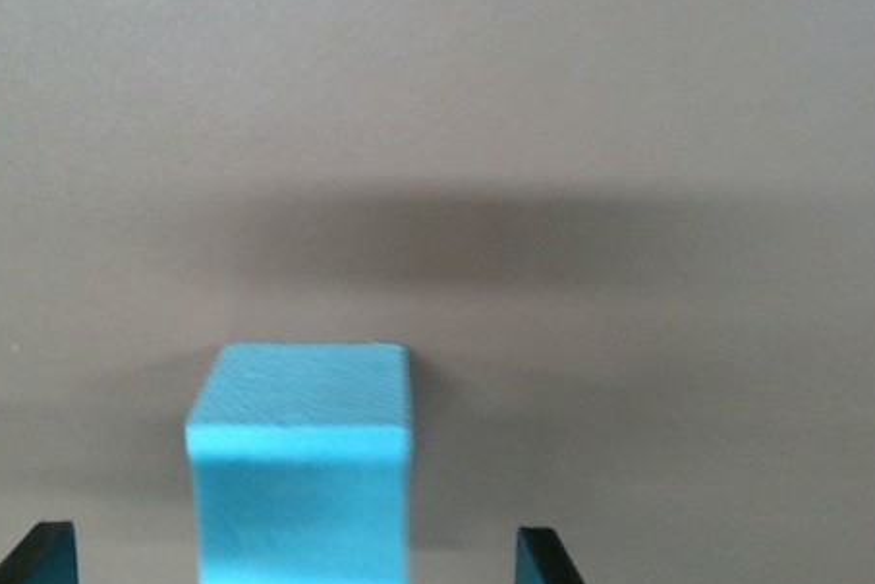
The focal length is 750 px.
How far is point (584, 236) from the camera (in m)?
0.235
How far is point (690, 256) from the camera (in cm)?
23.6
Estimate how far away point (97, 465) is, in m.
0.261
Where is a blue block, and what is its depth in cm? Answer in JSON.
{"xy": [298, 432], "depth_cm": 19.7}
